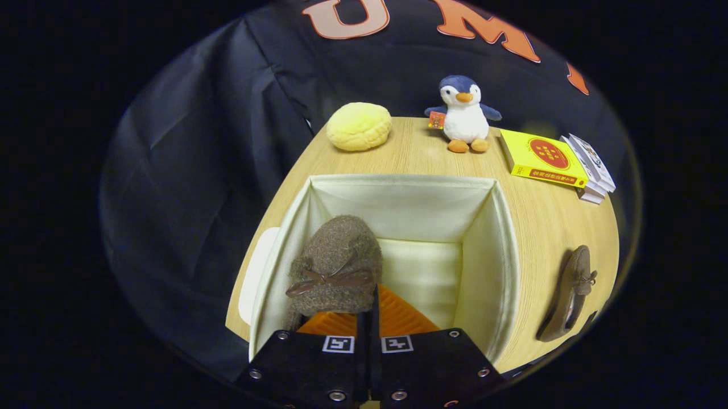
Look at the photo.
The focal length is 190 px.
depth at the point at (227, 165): 49.7 cm
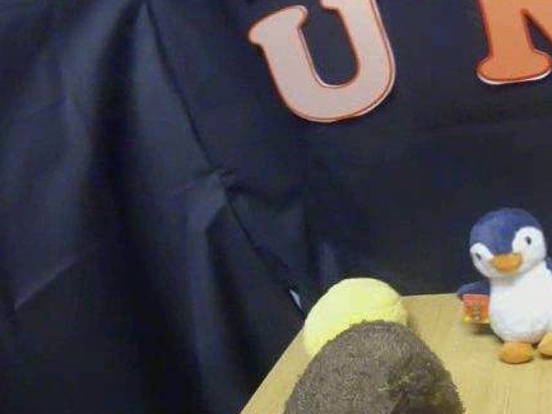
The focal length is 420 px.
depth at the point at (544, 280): 44.7 cm
